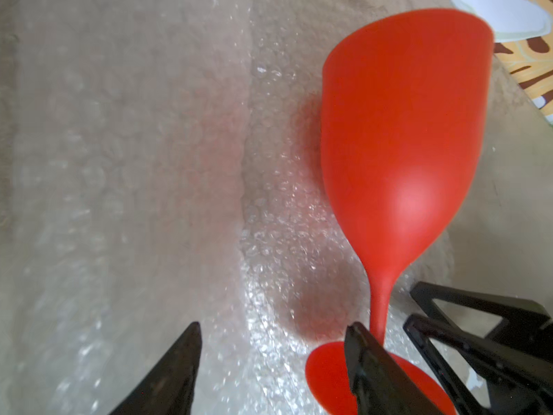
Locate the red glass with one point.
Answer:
[402,143]

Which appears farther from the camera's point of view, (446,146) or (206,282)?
(206,282)

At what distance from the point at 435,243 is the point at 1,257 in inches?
11.34

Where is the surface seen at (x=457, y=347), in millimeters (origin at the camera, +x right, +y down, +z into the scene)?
(108, 78, 140)

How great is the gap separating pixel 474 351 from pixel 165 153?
0.20 meters

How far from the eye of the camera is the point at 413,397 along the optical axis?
6.1cm

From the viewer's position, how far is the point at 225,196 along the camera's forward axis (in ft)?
0.45

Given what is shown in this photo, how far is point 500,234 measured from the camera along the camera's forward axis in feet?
0.85

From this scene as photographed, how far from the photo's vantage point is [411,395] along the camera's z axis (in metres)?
0.06

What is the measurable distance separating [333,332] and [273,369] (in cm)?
4.8

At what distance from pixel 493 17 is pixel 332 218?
0.32 meters

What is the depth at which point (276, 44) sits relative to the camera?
15.1 centimetres

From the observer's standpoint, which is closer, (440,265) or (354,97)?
(354,97)

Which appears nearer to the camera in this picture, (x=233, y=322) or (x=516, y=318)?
(x=233, y=322)

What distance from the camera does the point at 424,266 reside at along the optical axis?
0.21 meters

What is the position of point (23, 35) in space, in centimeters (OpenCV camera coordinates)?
(-11.2, -7.1, 10.2)

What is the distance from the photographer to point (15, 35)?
10.1 cm

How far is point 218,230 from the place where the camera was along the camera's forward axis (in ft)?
0.44
